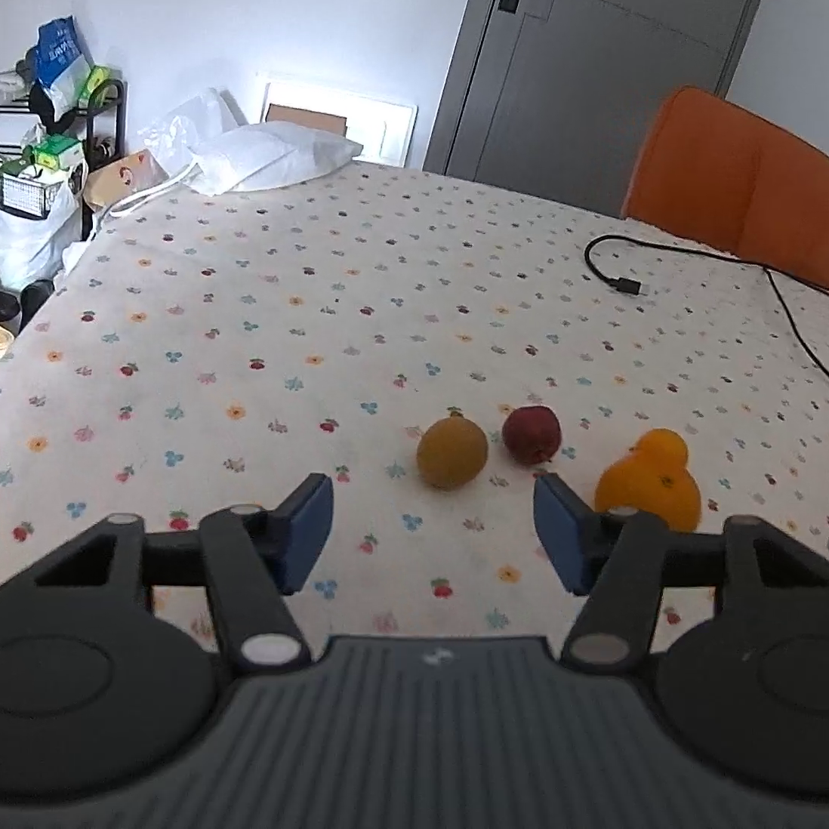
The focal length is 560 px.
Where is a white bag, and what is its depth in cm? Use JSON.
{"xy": [26, 248], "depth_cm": 120.8}
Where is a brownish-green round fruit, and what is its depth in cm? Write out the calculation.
Position in the image: (453, 452)
Opposite edges: (424, 481), (478, 426)
Apparent size = √((478 - 424)² + (481 - 426)²) = 77 px
Physical size ≈ 2.8 cm
Depth = focal length × physical size / apparent size = 560 × 2.8 / 77 = 20.4 cm
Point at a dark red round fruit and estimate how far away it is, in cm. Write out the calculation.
Position in the image: (533, 428)
Opposite edges: (524, 407), (538, 463)
Apparent size = √((538 - 524)² + (463 - 407)²) = 58 px
Physical size ≈ 2.3 cm
Depth = focal length × physical size / apparent size = 560 × 2.3 / 58 = 22.2 cm
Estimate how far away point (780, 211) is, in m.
0.740
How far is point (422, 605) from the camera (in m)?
0.166
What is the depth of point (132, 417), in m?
0.192
